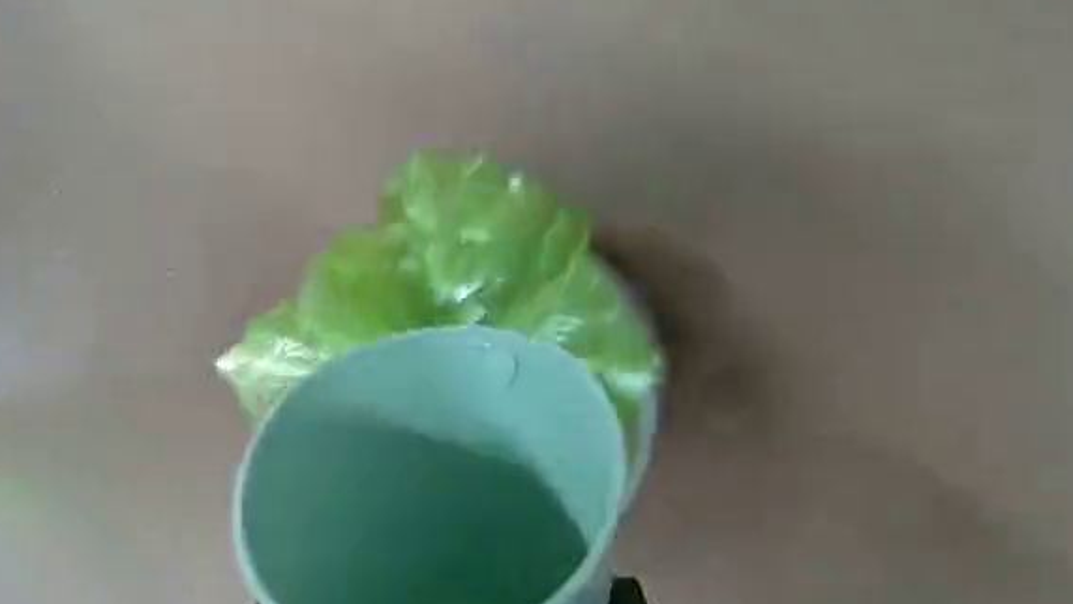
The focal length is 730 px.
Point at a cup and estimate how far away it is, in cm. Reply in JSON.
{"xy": [428, 498], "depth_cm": 16.7}
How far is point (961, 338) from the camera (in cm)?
20.7
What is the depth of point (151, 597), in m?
0.439
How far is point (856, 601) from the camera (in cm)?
23.0
